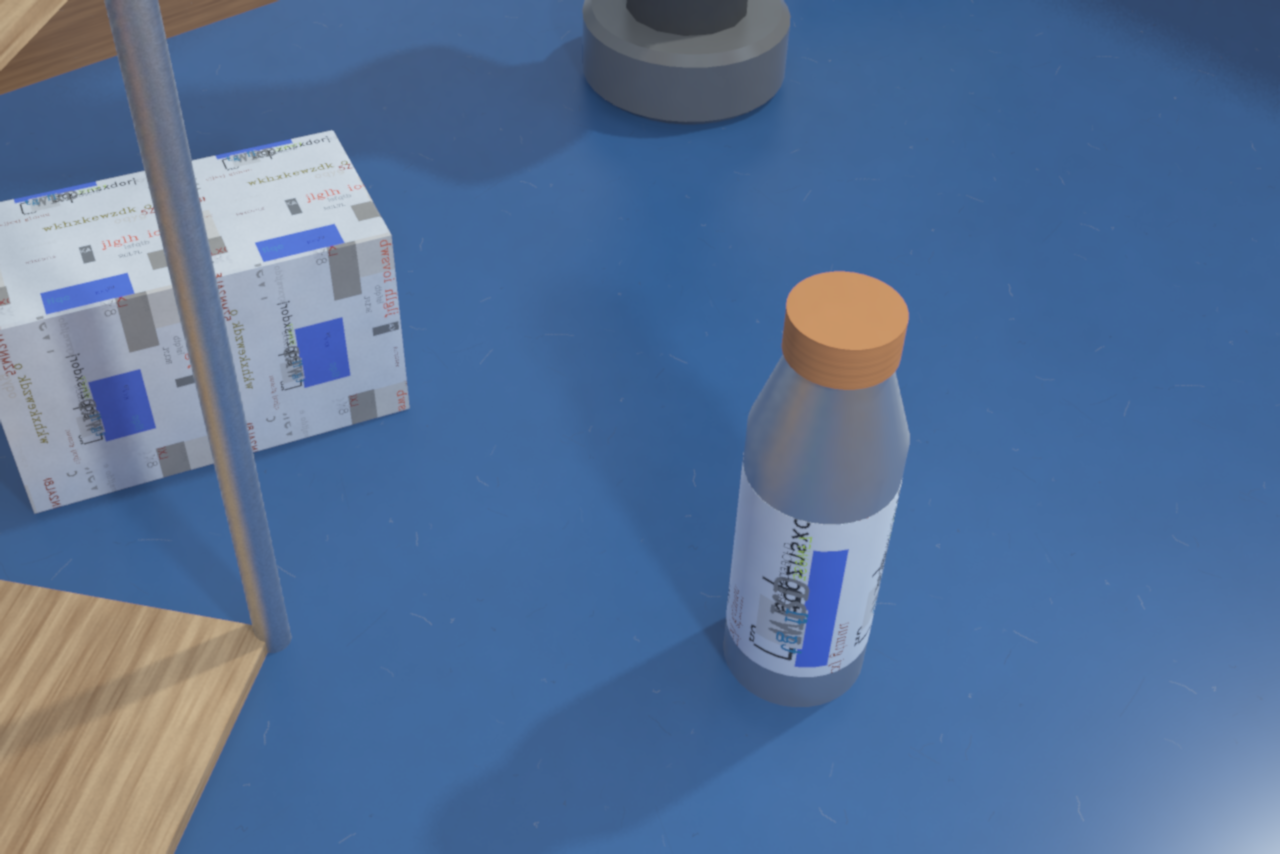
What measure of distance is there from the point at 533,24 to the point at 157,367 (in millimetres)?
324

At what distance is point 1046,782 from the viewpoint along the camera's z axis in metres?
0.438

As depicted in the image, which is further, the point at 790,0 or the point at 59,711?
the point at 790,0

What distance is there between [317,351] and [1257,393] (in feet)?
1.109

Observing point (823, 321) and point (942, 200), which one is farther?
point (942, 200)

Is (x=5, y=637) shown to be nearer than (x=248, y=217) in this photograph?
Yes

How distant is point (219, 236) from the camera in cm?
48.3

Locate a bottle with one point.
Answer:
(818, 493)

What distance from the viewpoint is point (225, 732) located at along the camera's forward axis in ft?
1.437

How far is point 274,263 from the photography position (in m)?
0.475

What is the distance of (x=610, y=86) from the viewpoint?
675mm

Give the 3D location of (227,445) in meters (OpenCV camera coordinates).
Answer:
(-0.108, 0.005, 0.401)

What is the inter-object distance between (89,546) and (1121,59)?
0.517 meters

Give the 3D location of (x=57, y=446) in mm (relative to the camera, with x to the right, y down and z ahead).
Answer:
(-185, 6, 486)

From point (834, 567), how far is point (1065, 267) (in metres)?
0.254

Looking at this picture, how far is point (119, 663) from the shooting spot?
452 millimetres

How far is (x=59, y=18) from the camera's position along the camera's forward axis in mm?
2034

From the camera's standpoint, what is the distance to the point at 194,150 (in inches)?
25.67
